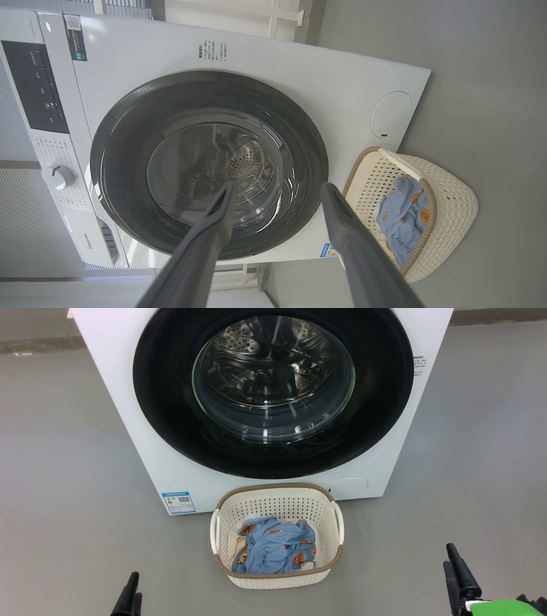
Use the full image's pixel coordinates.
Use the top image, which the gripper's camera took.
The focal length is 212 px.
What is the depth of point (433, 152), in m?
0.461
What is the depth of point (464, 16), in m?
0.403
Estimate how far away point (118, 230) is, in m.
0.486
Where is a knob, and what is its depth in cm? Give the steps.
Position in the image: (57, 176)
Opposite edges: (52, 163), (63, 188)
Size in pixels = √((63 - 52)² + (188 - 163)²) = 27 px
Physical size ≈ 5.3 cm
Depth = focal length · physical size / size in pixels = 212 · 5.3 / 27 = 41.6 cm
